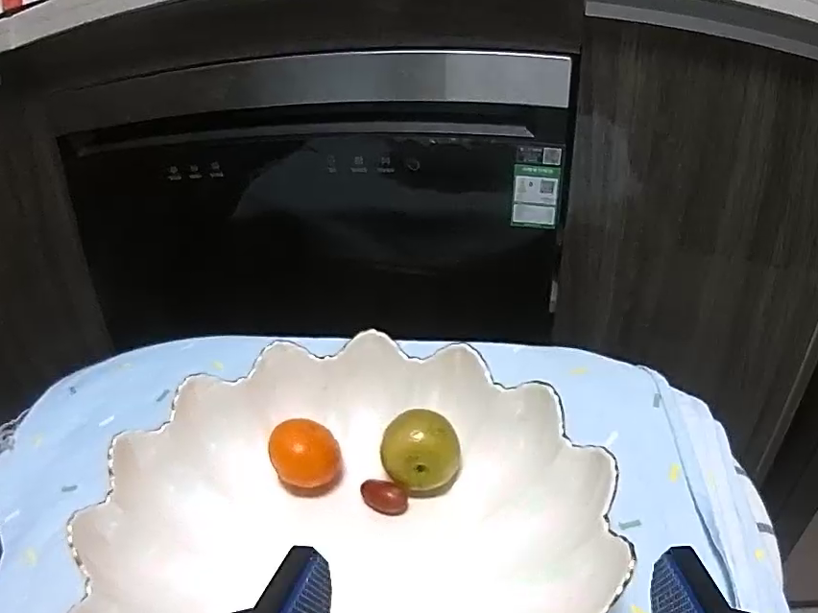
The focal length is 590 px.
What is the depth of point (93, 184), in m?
0.553
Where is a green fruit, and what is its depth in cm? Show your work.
Location: (421, 450)
Opposite edges: (420, 409), (420, 492)
Size in pixels = 492 - 409 = 83 px
Actual size ~ 4.9 cm
Distance from the camera = focal length * actual size / size in pixels = 590 * 4.9 / 83 = 34.8 cm
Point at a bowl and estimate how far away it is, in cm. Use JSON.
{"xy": [473, 601], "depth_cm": 30.1}
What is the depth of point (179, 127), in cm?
51.6
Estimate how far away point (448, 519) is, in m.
0.344
